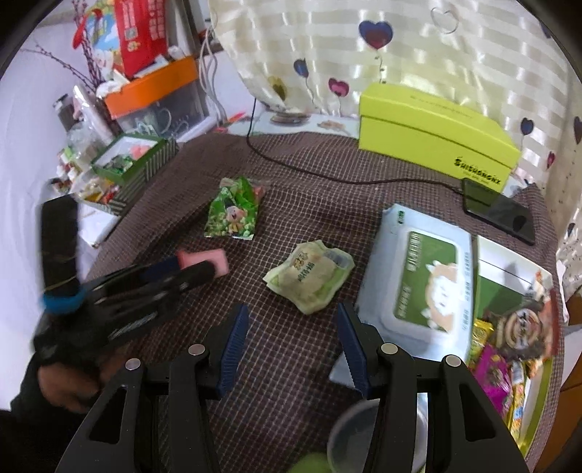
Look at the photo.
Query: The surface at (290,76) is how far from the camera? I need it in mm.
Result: Roughly 375 millimeters from the viewpoint.
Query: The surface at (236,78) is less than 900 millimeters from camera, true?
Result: Yes.
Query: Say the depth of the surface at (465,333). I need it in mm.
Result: Roughly 114 millimeters from the viewpoint.
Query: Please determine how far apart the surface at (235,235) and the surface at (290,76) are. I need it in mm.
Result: ~384 millimeters
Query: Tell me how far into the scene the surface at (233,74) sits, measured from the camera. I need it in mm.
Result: Looks like 442 millimeters.
